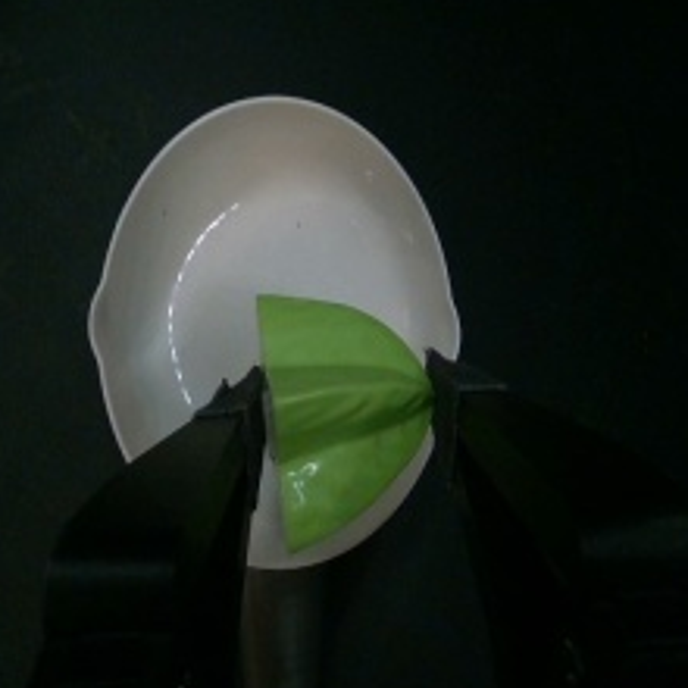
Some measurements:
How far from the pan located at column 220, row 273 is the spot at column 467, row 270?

About 3.8 in

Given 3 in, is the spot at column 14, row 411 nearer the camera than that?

No

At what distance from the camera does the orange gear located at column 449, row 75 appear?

I can't see the orange gear here.

